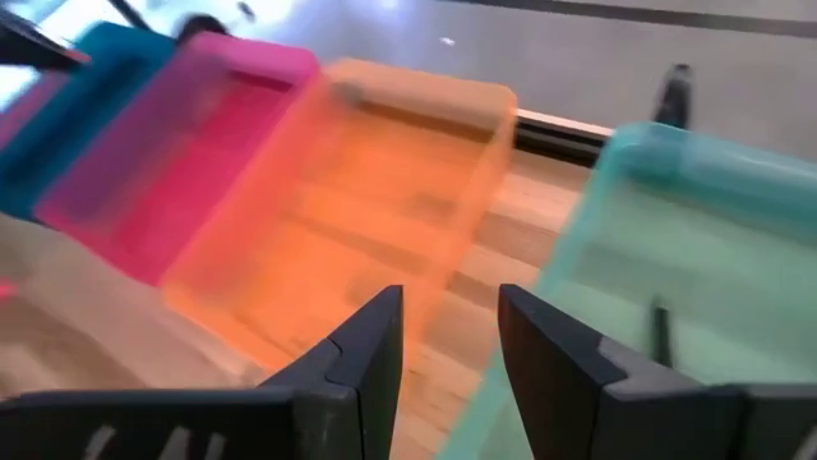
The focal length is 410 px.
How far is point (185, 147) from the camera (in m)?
0.483
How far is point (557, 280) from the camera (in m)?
0.298
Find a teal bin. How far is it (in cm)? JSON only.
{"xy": [687, 240], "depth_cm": 29.2}
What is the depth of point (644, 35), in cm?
156.2
